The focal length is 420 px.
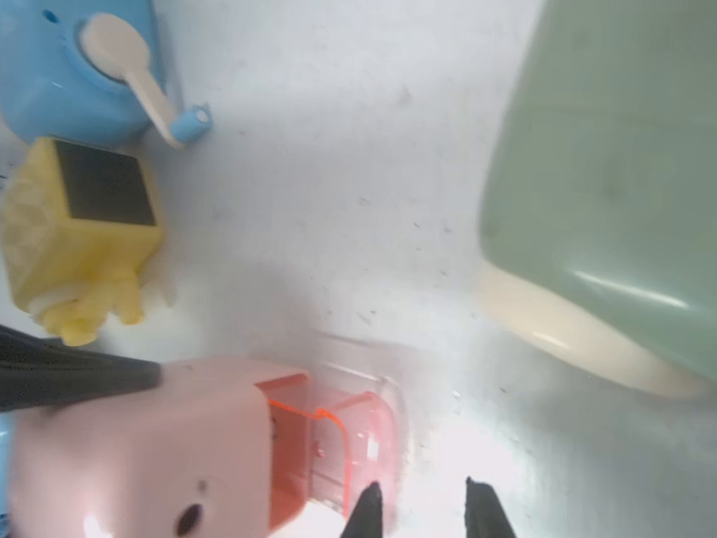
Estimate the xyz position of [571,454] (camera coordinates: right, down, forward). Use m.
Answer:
(0.059, 0.048, 0.113)

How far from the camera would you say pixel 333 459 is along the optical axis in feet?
0.527

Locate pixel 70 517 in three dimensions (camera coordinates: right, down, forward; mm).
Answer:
(-70, 56, 110)

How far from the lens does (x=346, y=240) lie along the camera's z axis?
0.516ft

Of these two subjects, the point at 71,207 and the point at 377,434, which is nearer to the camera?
the point at 377,434

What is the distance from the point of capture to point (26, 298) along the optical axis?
0.212 meters

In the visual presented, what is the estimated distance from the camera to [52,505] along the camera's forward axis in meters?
0.116

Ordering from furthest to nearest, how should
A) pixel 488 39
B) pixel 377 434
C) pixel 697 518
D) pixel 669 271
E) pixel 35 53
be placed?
pixel 35 53, pixel 377 434, pixel 488 39, pixel 697 518, pixel 669 271

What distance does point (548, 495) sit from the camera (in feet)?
0.383

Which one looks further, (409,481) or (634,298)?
(409,481)

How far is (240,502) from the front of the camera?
13.3 cm

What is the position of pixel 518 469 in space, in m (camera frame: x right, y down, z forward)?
(0.048, 0.055, 0.121)

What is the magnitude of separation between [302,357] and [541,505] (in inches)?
3.76

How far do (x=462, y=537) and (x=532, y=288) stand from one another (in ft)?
0.318

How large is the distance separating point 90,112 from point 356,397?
173mm

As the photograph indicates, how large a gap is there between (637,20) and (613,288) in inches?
1.54

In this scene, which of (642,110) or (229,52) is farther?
(229,52)

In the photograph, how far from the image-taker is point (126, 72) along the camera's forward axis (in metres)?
0.203

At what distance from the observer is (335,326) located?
0.160m

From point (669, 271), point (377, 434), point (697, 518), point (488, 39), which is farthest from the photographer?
point (377, 434)

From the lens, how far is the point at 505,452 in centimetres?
12.4

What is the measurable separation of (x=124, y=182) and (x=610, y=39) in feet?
0.718

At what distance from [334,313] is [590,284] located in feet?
0.354
